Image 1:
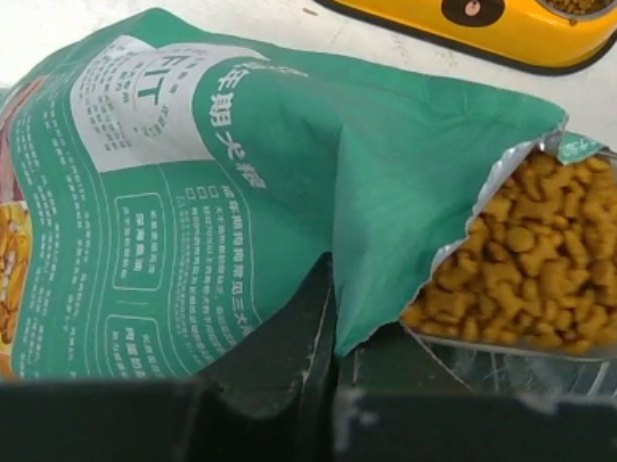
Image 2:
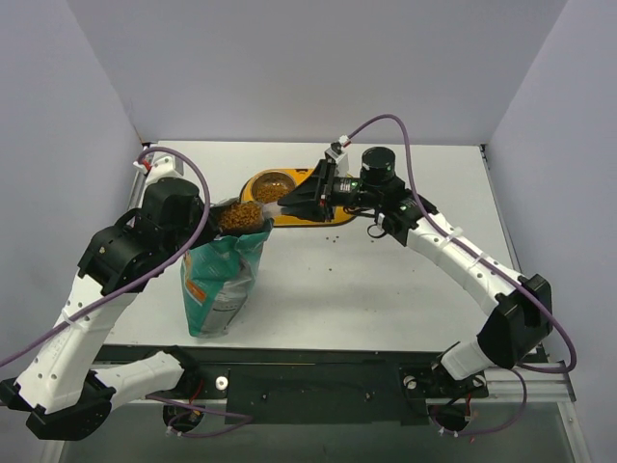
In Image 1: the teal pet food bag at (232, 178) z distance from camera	6 in
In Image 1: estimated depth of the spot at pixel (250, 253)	6 in
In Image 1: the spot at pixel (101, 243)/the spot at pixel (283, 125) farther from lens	the spot at pixel (101, 243)
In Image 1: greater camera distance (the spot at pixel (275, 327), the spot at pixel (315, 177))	the spot at pixel (315, 177)
